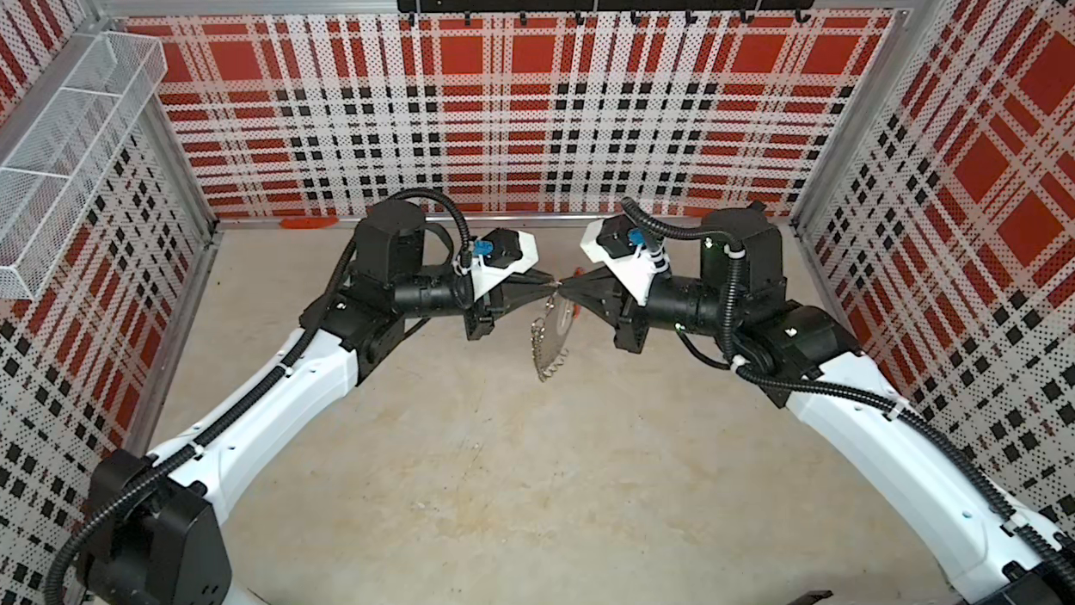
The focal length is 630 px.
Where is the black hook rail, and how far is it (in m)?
(580, 3), 0.913 m
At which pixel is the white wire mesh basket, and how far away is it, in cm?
(17, 231), 71.0 cm
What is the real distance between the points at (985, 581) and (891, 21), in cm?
86.8
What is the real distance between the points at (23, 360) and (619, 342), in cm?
73.2
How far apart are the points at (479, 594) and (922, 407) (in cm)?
71.9
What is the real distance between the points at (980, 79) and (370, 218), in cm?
84.0
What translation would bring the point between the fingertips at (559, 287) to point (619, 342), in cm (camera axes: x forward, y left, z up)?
-5.1, -5.6, -5.6
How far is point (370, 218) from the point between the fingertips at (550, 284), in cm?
22.6
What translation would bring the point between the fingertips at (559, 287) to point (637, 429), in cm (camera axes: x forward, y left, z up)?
25.7, -15.2, -21.8
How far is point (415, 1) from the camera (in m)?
0.903
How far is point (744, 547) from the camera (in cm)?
85.1
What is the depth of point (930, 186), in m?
0.935
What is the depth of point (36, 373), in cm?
81.2
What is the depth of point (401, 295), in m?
0.646
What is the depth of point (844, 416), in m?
0.489
